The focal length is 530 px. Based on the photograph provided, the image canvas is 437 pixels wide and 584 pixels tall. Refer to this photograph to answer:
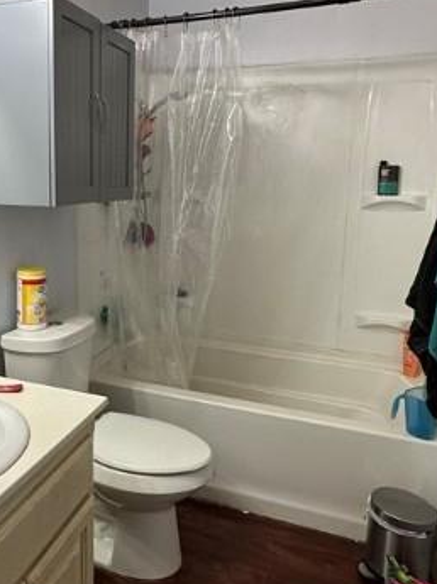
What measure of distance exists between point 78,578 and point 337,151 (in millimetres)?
2196

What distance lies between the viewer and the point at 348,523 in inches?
86.3

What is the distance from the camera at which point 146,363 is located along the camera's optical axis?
8.02ft

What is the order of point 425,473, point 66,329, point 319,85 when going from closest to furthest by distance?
point 66,329
point 425,473
point 319,85

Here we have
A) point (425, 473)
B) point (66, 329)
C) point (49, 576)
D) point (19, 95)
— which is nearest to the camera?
point (49, 576)

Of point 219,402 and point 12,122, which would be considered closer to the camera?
point 12,122

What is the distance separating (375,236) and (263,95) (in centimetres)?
90

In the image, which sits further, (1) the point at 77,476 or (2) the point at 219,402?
(2) the point at 219,402

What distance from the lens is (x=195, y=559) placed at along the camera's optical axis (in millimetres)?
1993

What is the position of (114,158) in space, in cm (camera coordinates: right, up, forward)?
(-40, 51, 192)

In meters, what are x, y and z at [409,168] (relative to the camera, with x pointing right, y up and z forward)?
(0.86, 0.60, 2.64)

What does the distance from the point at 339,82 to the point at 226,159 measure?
2.65 ft

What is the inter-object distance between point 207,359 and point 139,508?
48.9 inches

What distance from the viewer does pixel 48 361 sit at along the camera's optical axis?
169 centimetres

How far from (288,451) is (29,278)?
1.21m

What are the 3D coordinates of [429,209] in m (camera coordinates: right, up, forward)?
(0.94, 0.40, 2.64)

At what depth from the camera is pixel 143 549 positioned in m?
1.85

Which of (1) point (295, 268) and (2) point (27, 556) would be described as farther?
(1) point (295, 268)

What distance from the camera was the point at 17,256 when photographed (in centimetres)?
178

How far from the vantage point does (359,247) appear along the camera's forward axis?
275cm

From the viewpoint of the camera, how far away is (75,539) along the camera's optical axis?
1256 millimetres

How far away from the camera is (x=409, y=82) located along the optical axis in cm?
257

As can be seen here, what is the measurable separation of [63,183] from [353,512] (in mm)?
1634
